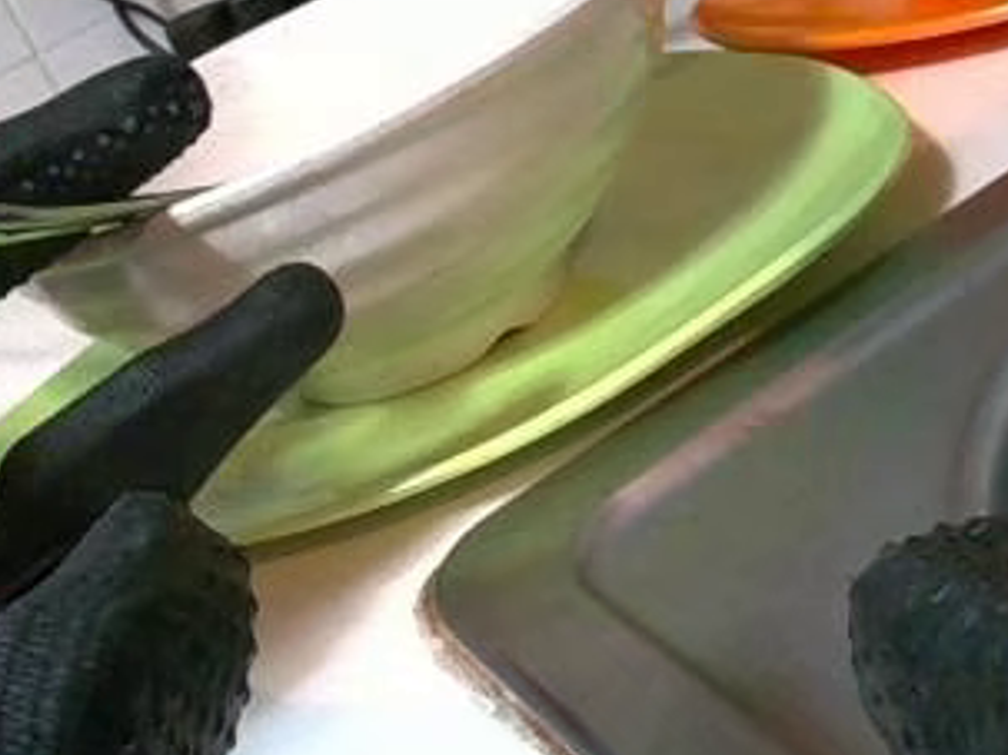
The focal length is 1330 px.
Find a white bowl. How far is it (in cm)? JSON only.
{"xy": [414, 138], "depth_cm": 20.8}
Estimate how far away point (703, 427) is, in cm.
21.2
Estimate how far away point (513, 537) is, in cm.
20.8
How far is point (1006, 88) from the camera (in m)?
0.30
